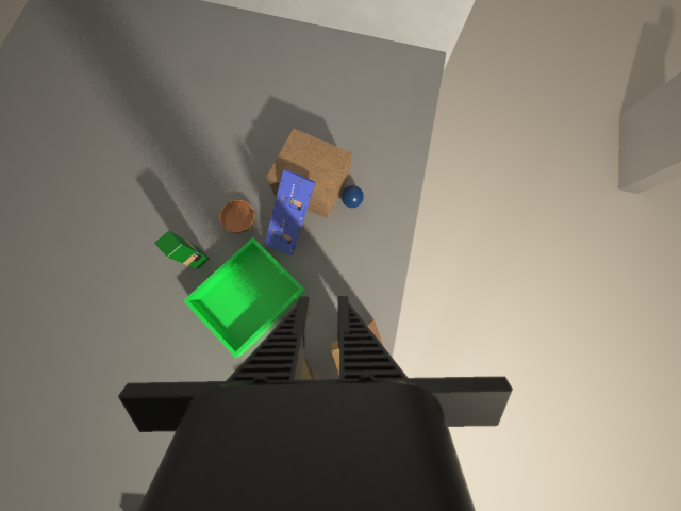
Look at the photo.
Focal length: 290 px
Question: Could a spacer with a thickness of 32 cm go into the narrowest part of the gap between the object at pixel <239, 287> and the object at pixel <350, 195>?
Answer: no

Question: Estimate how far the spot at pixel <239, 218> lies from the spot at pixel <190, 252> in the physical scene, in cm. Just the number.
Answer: 11

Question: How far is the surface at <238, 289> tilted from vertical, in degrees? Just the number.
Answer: 90

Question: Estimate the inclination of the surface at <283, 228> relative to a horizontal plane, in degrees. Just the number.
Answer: 40

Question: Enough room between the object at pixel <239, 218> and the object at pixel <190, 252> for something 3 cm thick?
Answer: yes

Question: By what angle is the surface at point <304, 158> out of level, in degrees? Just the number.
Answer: 0

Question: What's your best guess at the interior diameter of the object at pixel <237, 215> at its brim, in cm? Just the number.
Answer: 6

